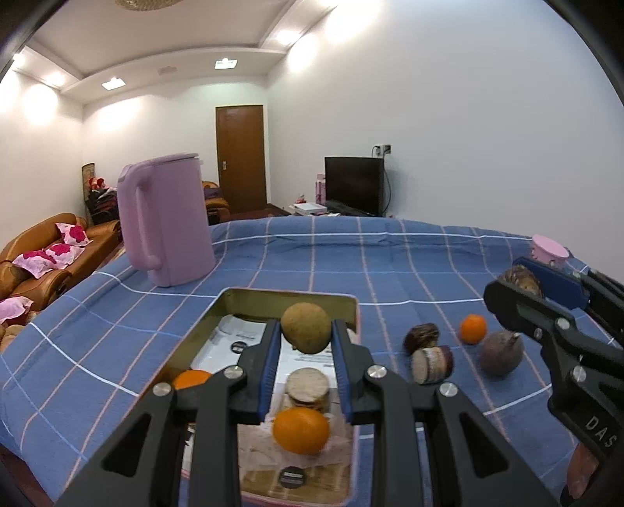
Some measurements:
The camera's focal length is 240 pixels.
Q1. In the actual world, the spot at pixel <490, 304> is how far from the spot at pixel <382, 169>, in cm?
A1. Around 163.1 centimetres

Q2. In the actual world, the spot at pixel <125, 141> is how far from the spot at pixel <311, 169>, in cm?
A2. Around 328.4 centimetres

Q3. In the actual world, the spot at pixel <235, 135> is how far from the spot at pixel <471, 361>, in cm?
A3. Around 447.7 centimetres

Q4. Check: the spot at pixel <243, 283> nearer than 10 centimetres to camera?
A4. No

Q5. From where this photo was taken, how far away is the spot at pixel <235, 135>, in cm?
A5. Around 367.2 centimetres

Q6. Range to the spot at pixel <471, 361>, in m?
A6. Around 0.194 metres

